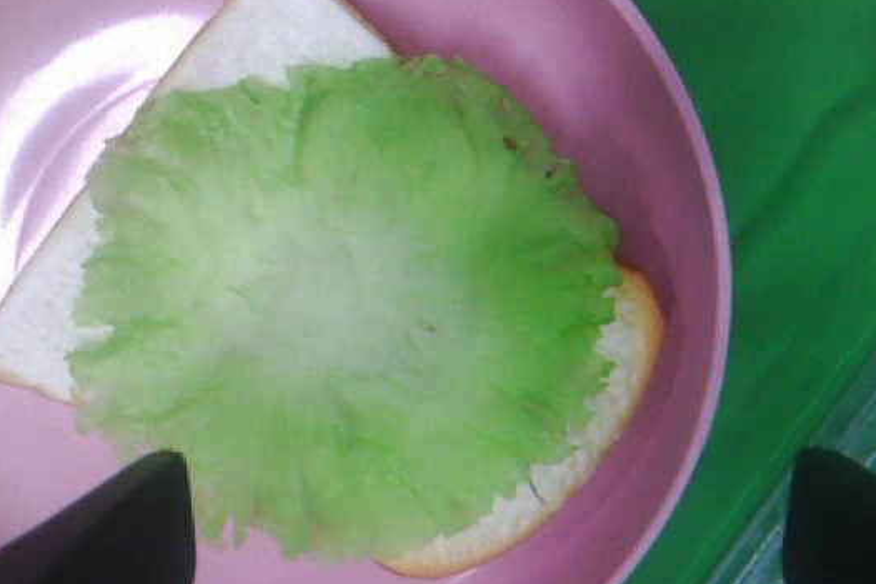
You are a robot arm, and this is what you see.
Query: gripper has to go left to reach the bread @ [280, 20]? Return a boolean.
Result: True
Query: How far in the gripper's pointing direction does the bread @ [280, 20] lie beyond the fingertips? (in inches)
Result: 2.7
